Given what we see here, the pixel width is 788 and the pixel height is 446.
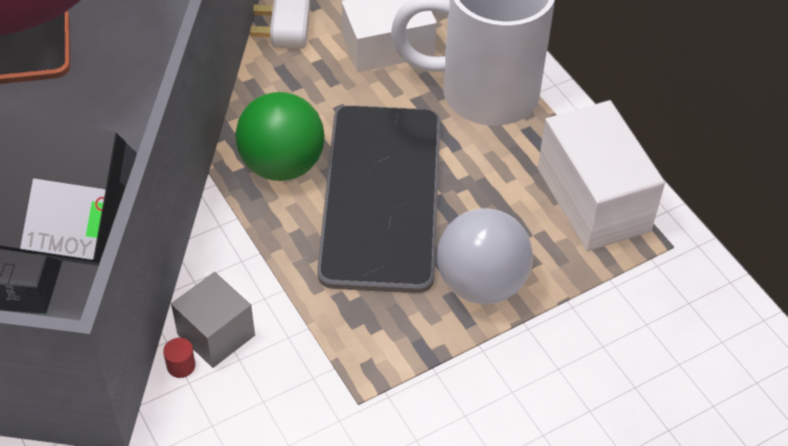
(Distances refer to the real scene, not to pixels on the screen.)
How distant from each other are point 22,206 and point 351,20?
0.274m

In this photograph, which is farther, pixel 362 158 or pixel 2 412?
pixel 362 158

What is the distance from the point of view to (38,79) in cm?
87.4

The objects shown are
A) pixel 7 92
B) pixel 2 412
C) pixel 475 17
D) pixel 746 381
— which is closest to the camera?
pixel 2 412

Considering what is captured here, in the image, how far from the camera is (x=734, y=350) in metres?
0.757

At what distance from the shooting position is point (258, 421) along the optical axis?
72.3cm

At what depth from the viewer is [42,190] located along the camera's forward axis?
0.714 meters

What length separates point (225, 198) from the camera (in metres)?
0.819

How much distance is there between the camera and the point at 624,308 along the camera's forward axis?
775 mm

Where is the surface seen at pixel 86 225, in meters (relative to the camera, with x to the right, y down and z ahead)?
(-0.171, 0.001, 0.712)

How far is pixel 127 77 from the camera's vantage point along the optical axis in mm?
880

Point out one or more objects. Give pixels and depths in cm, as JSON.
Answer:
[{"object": "cap", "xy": [179, 358], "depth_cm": 72.7}, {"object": "phone", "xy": [381, 200], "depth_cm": 81.0}]

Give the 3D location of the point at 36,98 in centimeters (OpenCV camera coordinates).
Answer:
(-24.2, -8.4, 86.6)

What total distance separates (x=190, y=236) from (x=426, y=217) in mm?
148

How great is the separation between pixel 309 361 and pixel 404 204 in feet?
0.406

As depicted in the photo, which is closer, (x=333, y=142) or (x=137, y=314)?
(x=137, y=314)

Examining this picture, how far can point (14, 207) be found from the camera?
2.337 ft

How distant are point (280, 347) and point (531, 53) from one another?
0.812ft
